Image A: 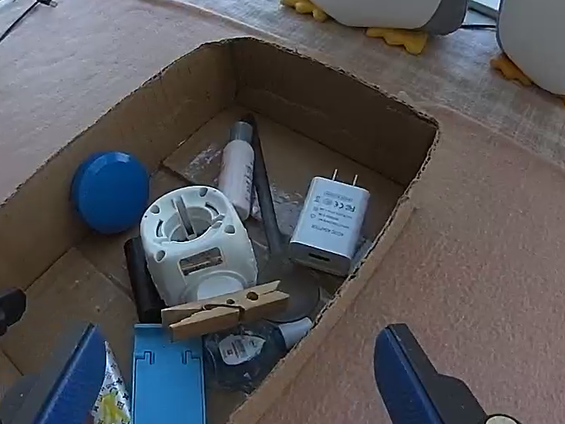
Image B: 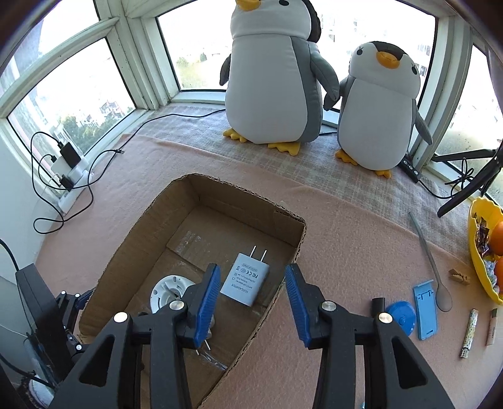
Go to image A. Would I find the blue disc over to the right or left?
left
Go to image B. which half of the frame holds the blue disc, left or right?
right
